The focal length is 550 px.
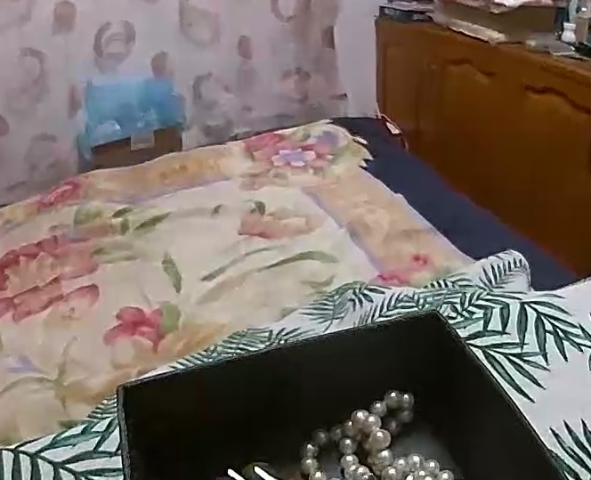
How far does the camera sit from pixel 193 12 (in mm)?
1811

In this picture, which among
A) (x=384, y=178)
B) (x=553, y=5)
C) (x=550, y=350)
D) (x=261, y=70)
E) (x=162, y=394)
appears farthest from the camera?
(x=261, y=70)

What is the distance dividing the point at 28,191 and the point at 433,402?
75.93 inches

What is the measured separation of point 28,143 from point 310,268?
137.2 cm

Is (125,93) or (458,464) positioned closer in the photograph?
(458,464)

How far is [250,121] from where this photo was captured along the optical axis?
6.669ft

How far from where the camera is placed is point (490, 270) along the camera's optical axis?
2.553ft

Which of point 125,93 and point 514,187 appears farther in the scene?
point 125,93

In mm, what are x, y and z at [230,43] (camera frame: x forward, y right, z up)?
(1895, -232, 722)

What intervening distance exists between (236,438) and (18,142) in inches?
73.33

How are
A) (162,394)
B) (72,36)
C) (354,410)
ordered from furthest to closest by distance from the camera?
(72,36), (354,410), (162,394)

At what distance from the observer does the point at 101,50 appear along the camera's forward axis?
1.75 m

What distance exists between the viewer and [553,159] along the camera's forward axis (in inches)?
55.02

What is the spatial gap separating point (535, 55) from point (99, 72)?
1.39 m

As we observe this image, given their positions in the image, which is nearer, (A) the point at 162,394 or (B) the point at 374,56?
(A) the point at 162,394

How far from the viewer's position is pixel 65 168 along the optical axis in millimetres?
1855

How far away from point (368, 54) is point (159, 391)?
212.8 centimetres

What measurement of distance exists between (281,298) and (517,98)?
3.535 feet

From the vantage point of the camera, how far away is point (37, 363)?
0.70m

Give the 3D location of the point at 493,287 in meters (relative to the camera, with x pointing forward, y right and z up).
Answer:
(0.739, 0.279, -0.059)

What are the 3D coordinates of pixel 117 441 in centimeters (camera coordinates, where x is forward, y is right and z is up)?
(22.9, -8.3, -8.9)

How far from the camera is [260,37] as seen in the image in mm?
1915

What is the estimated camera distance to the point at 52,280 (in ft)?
2.95
